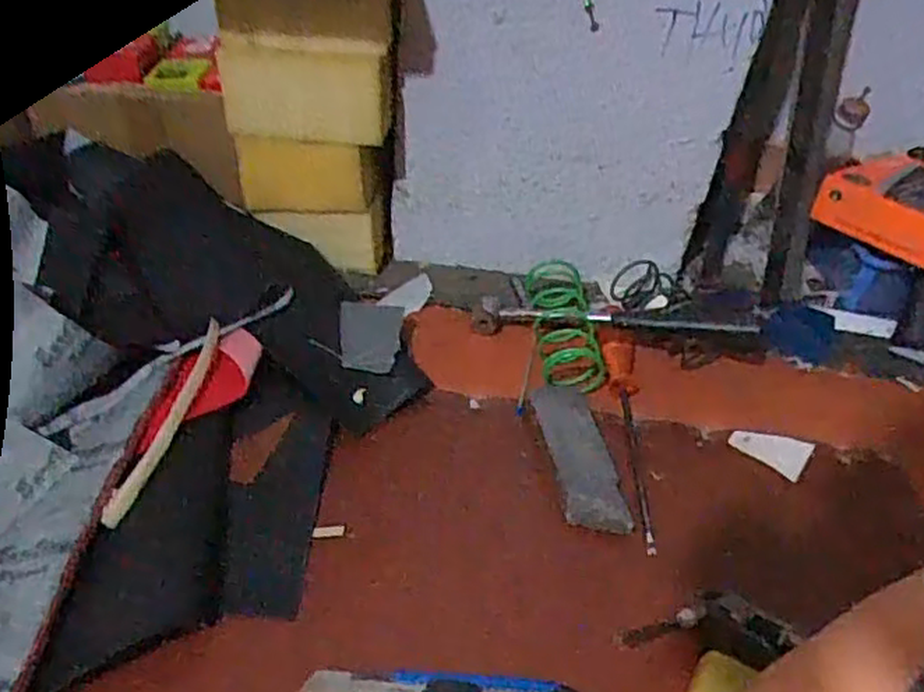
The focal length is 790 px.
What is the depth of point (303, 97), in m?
0.69
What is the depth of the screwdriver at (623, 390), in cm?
67.1
